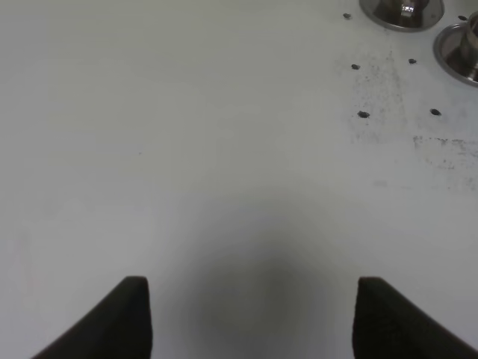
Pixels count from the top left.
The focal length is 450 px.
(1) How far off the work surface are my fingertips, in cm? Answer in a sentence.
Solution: The drop is 18.7 centimetres.
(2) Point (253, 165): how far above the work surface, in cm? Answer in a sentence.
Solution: Its height is 0.0 centimetres.
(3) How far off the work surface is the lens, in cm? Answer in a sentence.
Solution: The camera is at 30.5 centimetres.
